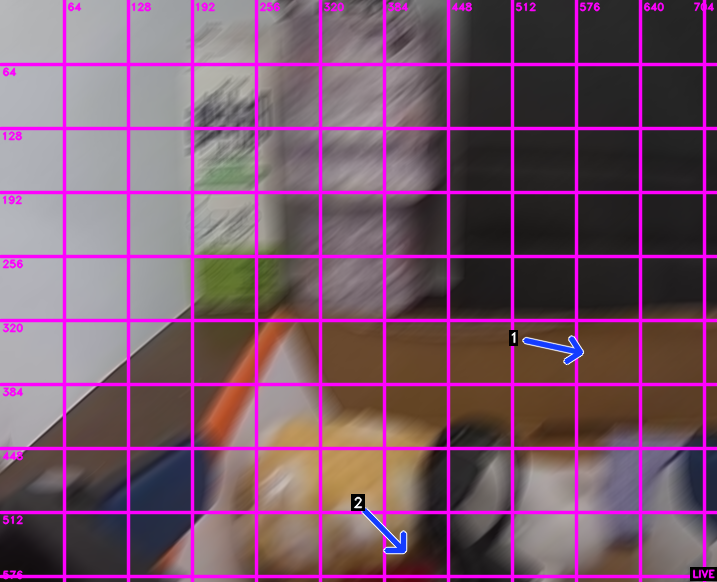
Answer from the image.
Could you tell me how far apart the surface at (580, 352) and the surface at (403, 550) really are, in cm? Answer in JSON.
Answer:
{"value_cm": 19.1}
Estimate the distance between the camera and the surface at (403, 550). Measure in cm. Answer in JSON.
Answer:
{"value_cm": 22.1}
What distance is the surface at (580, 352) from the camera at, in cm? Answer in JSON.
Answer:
{"value_cm": 37.4}
